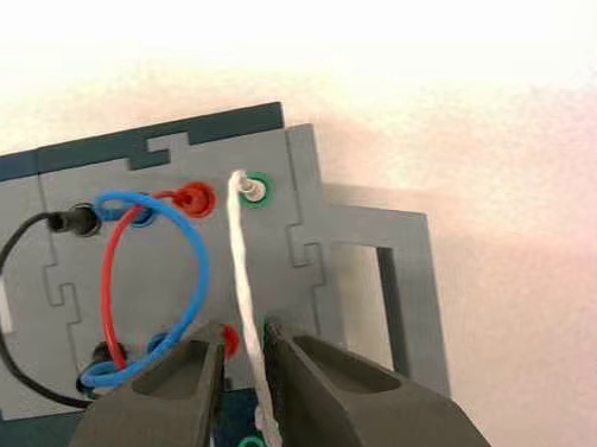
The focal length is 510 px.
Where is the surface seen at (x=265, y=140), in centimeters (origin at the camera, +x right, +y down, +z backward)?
(-1.3, -3.1, -19.3)

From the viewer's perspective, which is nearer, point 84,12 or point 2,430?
point 2,430

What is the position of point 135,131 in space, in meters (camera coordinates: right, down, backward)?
(-0.063, -0.036, -0.189)

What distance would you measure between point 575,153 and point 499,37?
7.3 cm

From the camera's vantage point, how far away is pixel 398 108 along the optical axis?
28.3cm

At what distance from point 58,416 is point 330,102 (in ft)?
0.671

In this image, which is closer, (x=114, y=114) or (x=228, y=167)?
(x=228, y=167)

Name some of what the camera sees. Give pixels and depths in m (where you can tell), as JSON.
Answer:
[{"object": "white wire", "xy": [246, 285]}, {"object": "green socket", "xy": [256, 186], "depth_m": 0.182}, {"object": "red wire", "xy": [107, 286]}, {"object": "blue wire", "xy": [197, 260]}]

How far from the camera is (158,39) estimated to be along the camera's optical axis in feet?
0.892

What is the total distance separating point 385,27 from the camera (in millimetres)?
281

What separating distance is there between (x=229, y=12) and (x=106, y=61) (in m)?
0.072

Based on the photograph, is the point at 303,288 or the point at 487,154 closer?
the point at 303,288

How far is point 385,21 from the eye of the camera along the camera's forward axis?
0.921ft

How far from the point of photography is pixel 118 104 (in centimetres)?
27.2

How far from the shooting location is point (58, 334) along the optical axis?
189mm

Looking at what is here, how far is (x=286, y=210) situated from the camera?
19.4 cm

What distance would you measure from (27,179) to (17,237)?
24 millimetres

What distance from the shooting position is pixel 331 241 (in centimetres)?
19.6
